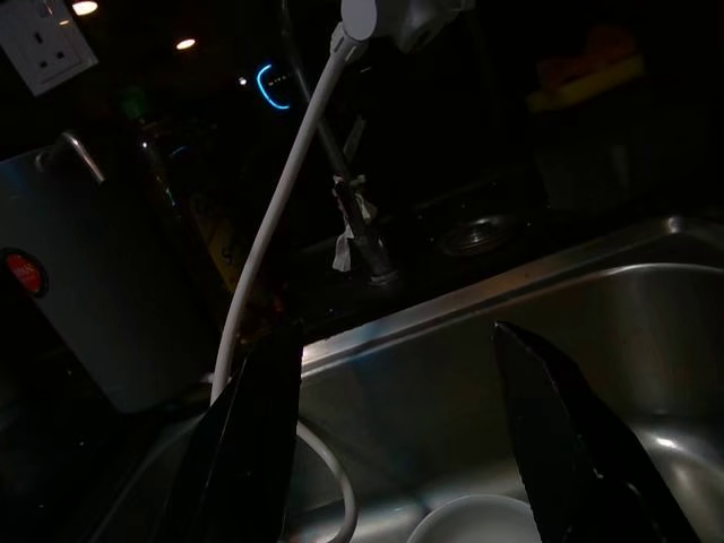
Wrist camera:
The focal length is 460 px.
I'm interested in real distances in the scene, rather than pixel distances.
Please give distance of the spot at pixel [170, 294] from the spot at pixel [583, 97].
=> 40.4 cm.
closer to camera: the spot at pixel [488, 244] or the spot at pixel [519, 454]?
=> The spot at pixel [519, 454].
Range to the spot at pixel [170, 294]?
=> 42.4 cm.
